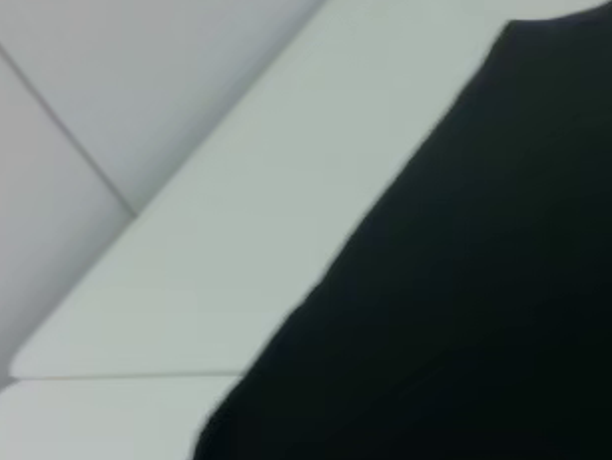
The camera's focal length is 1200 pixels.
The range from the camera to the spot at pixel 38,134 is 933 mm.
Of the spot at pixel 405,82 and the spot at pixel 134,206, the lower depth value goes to the spot at pixel 405,82.
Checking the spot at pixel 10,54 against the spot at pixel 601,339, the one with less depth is the spot at pixel 601,339.
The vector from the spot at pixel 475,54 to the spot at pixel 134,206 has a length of 332 mm.
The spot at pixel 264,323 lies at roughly 673 mm from the camera.
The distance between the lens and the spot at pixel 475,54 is 794 mm.
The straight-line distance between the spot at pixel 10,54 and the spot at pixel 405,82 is 301 mm.
